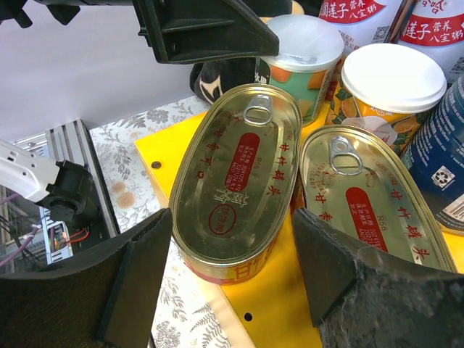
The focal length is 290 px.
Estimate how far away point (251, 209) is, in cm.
16.2
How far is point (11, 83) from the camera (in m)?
0.61
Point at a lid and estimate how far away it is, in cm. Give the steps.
Position in the image: (394, 77)
Edges: (344, 61), (443, 94)
Size in the image = √((443 − 344)² + (94 − 61)²) = 104 px
Real size ≈ 6.5 cm
Depth = focal length × real size / size in the image = 290 × 6.5 / 104 = 18.1 cm
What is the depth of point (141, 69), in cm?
73.1
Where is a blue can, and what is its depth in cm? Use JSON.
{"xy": [432, 157], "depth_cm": 17.9}
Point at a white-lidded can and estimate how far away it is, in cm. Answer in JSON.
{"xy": [433, 30], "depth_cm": 19.0}
